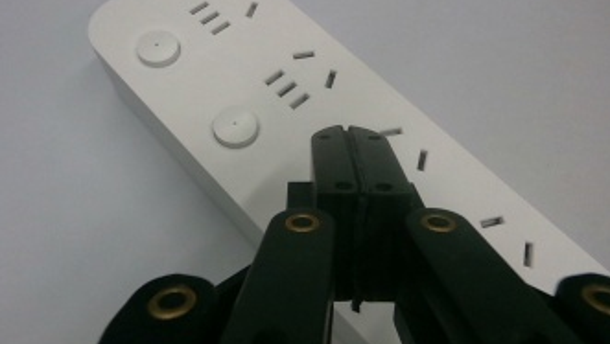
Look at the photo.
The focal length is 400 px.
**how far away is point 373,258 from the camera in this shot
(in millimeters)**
About 81 millimeters.

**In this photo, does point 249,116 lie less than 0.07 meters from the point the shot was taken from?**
No.

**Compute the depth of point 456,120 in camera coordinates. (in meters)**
About 0.171 meters.

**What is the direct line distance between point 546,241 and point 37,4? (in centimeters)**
About 23.0 centimeters.

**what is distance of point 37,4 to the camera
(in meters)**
About 0.187 meters.

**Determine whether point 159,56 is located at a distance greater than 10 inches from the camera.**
No.

